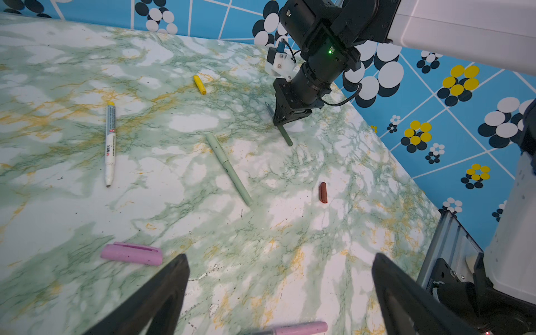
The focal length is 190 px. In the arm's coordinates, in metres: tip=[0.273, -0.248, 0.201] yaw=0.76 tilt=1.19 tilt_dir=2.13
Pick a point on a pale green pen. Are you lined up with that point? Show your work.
Pale green pen: pixel (213, 141)
Where the gripper would land if lowered vertically: (209, 295)
Gap right in the image ~ -0.041 m (measured in the arm's xy plane; from this camera angle, the point appears right of the landing spot)
Gap up in the image ~ 0.202 m
Image right, in the arm's axes = (cos(yaw), sin(yaw)) = (cos(0.76), sin(0.76)) = (0.725, 0.689)
Image up, in the arm's axes = (-sin(yaw), cos(yaw)) = (-0.689, 0.725)
Move = gap right * image right + gap up * image up = -0.041 * (0.725, 0.689) + 0.202 * (-0.689, 0.725) = (-0.169, 0.118) m
Goal = tip + move = (0.273, -0.248) + (-0.169, 0.118) = (0.104, -0.130) m
Distance to move = sqrt((-0.169)**2 + 0.118**2) = 0.206 m
Lined up (within 0.02 m)? 0.206 >= 0.02, so no
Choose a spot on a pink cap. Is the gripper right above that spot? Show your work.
Pink cap: pixel (121, 251)
Where the gripper would land if lowered vertically: (209, 295)
Gap right in the image ~ -0.101 m
Gap up in the image ~ 0.033 m
Image right, in the arm's axes = (cos(yaw), sin(yaw)) = (cos(0.76), sin(0.76)) = (0.725, 0.689)
Image up, in the arm's axes = (-sin(yaw), cos(yaw)) = (-0.689, 0.725)
Move = gap right * image right + gap up * image up = -0.101 * (0.725, 0.689) + 0.033 * (-0.689, 0.725) = (-0.096, -0.046) m
Goal = tip + move = (0.273, -0.248) + (-0.096, -0.046) = (0.177, -0.294) m
Distance to move = sqrt((-0.096)**2 + (-0.046)**2) = 0.106 m
Lined up (within 0.02 m)? 0.106 >= 0.02, so no
